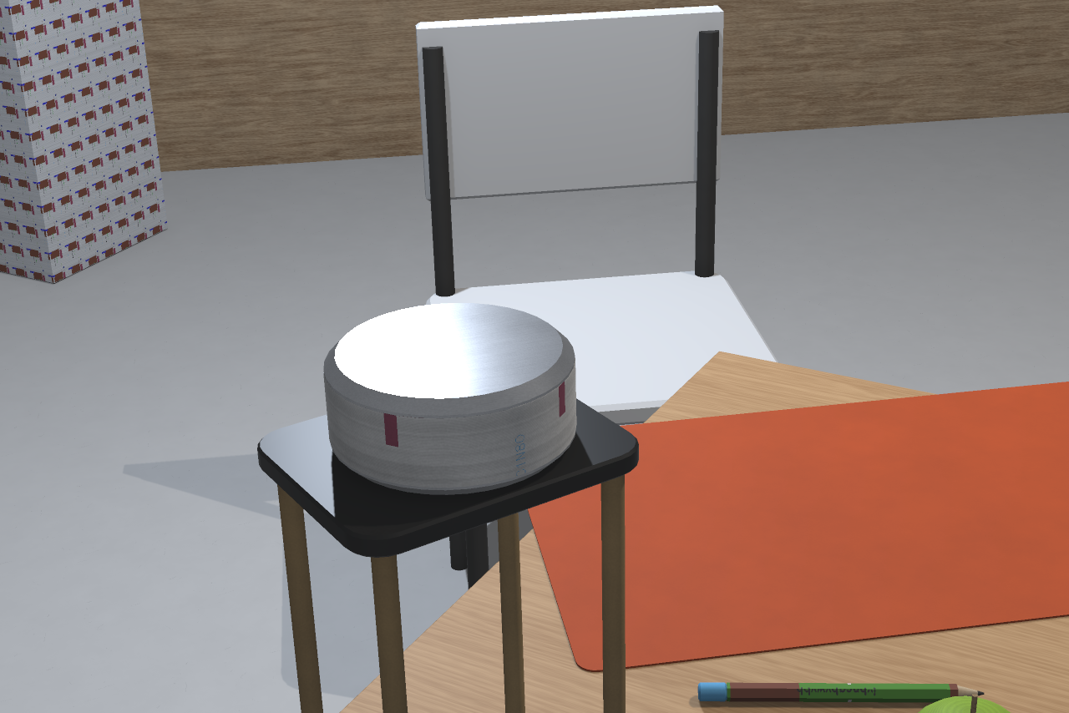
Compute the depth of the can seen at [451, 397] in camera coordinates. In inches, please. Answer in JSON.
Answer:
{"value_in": 20.6}
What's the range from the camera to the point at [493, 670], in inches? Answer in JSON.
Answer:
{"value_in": 35.0}
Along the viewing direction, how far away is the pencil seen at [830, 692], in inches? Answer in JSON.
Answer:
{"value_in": 33.6}
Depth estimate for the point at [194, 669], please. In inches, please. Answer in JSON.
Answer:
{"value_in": 92.4}
